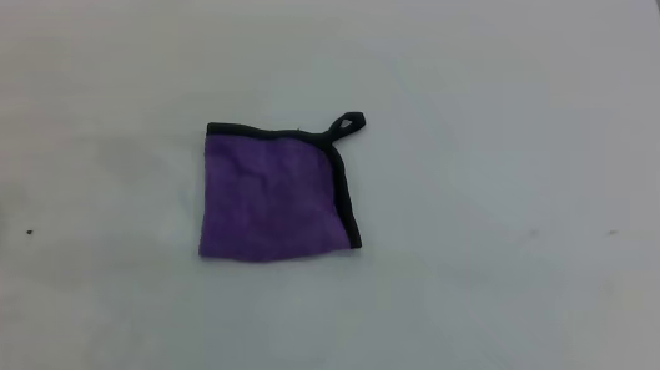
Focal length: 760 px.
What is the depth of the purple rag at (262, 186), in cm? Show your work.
True span ≈ 10.5 cm
Edges: (206, 186), (346, 186)
Span in the image = 346 − 206 = 140 px
Depth = focal length × true span / span in the image = 760 × 10.5 / 140 = 57.0 cm
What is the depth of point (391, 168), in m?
0.59
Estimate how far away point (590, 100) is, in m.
0.63
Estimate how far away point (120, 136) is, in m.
0.60
